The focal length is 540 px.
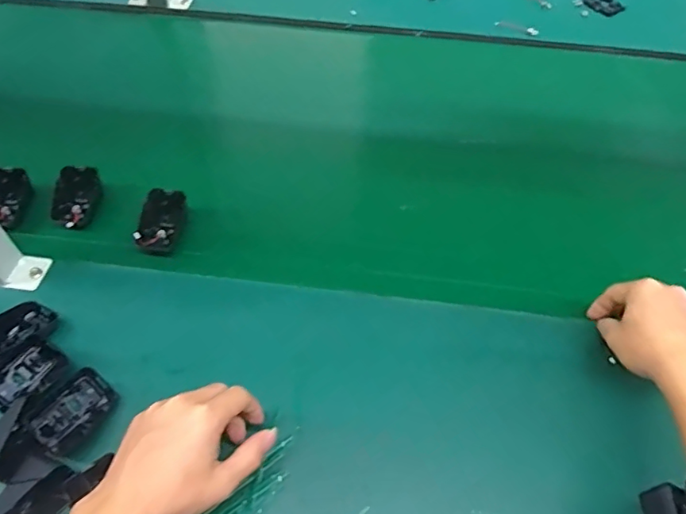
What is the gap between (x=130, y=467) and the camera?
1.178 feet

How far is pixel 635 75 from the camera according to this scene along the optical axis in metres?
0.838

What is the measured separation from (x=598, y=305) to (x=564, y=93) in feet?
1.310

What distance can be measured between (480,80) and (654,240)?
340 mm

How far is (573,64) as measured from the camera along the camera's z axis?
0.850 meters

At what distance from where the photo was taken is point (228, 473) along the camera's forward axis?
0.379 meters

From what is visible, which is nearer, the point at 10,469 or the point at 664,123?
the point at 10,469

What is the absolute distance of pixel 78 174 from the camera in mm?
608

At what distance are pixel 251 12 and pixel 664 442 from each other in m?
0.852

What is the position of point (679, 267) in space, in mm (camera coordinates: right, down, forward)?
(383, 12, 610)

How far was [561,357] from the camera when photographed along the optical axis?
1.783 feet

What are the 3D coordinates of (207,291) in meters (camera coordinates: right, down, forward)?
(-0.140, 0.036, 0.552)

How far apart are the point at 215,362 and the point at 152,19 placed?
2.123 feet

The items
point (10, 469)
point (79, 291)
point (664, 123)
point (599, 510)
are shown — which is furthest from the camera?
point (664, 123)

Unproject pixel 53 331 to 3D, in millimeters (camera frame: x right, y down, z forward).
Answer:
(-274, 70, 507)

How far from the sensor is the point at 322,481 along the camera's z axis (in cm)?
45.2

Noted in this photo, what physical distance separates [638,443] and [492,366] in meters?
0.146

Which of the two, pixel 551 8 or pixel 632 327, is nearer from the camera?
pixel 632 327

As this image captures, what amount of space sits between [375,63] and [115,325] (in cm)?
55.1

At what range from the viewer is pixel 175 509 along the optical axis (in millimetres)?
352

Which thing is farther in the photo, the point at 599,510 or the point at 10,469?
the point at 599,510

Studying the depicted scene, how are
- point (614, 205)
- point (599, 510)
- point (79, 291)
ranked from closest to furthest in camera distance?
1. point (599, 510)
2. point (79, 291)
3. point (614, 205)

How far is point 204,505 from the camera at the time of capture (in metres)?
0.361
